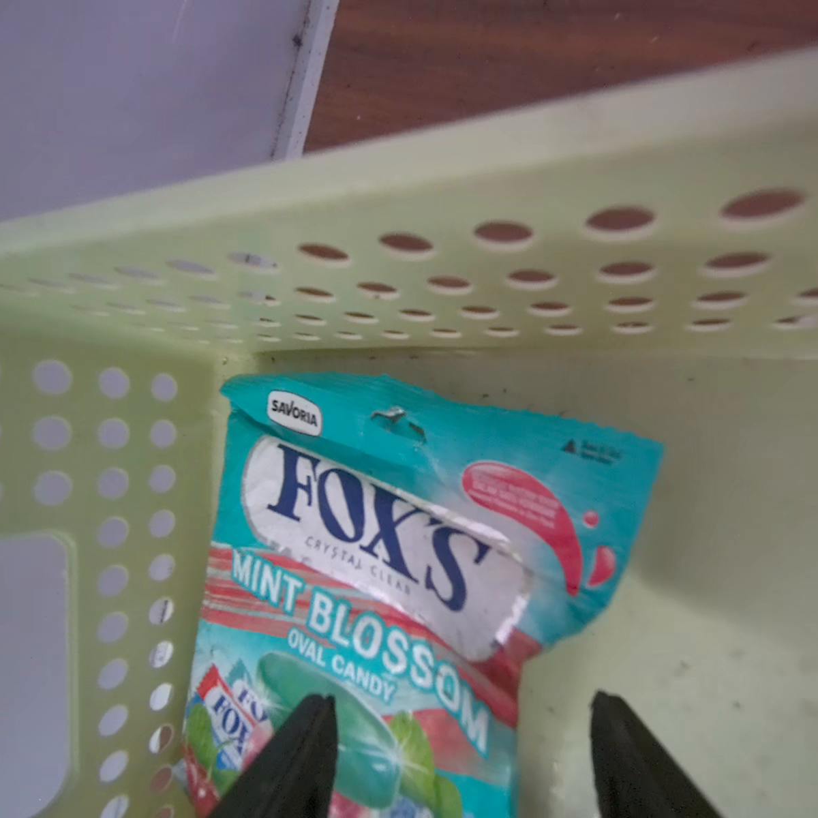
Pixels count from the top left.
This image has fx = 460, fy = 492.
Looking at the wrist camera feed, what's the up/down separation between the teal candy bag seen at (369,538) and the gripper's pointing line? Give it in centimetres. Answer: 0.9 up
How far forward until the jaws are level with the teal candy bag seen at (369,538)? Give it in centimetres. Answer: 3.5
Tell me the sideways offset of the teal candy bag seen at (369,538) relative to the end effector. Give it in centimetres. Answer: 2.3 left
